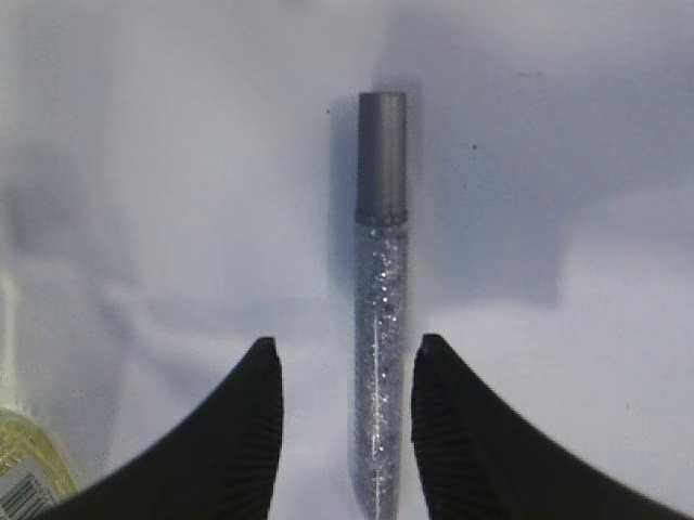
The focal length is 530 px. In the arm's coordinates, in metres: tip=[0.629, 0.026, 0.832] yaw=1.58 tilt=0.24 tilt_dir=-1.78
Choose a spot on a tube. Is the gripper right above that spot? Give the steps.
Tube: at (378, 326)
Going straight down, the gripper lands at: (361, 307)
Error right in the image ≈ 0.005 m
Error up in the image ≈ -0.005 m
Image right, in the arm's axes = (cos(yaw), sin(yaw)) = (cos(1.58), sin(1.58)) = (-0.009, 1.000)
Image up, in the arm's axes = (-sin(yaw), cos(yaw)) = (-1.000, -0.009)
Move = error right × image right + error up × image up = 0.005 × (-0.009, 1.000) + (-0.005) × (-1.000, -0.009) = (0.005, 0.005) m
Goal = tip + move = (0.629, 0.026) + (0.005, 0.005) = (0.634, 0.031) m
Length of the move = √(0.005² + 0.005²) = 0.007 m
Lined up (within 0.02 m)? 0.007 < 0.02, so yes
